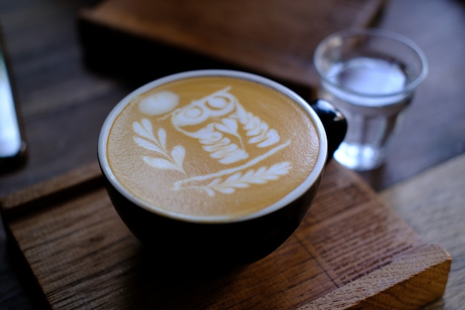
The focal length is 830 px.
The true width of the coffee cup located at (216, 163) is 10.7 cm.
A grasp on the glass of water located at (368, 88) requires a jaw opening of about 5.8 cm.
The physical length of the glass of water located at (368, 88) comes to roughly 8.7 cm.
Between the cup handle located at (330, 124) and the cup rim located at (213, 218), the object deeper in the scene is the cup handle.
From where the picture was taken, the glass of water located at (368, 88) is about 51.7 cm away.
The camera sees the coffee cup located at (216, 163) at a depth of 38.3 cm.
